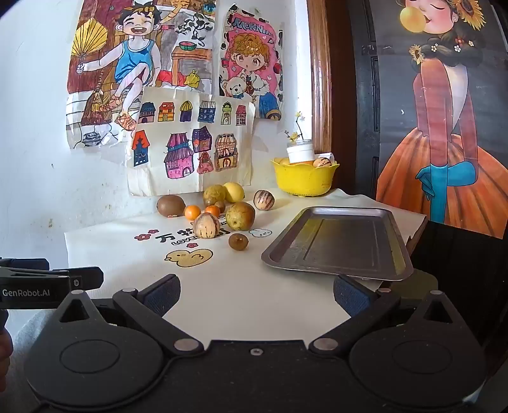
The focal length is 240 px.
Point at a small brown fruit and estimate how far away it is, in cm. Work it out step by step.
Position in the image: (238, 241)
Edges: (228, 238), (247, 245)
Size in pixels = √((247 − 228)² + (245 − 238)²) = 20 px
Physical size ≈ 3.0 cm
Depth = focal length × physical size ÷ size in pixels = 240 × 3.0 ÷ 20 = 36.0 cm
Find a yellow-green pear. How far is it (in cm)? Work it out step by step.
Position in the image: (240, 215)
Edges: (225, 216), (255, 216)
Size in pixels = 255 − 225 = 30 px
Physical size ≈ 5.2 cm
Depth = focal length × physical size ÷ size in pixels = 240 × 5.2 ÷ 30 = 41.6 cm
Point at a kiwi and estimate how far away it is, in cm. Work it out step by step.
Position in the image: (170, 206)
Edges: (171, 194), (171, 217)
Size in pixels = 217 − 194 = 23 px
Physical size ≈ 4.9 cm
Depth = focal length × physical size ÷ size in pixels = 240 × 4.9 ÷ 23 = 51.1 cm
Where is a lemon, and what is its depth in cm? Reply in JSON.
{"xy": [234, 192], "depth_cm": 60.1}
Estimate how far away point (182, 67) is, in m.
0.475
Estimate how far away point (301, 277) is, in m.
0.281
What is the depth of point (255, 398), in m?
0.039
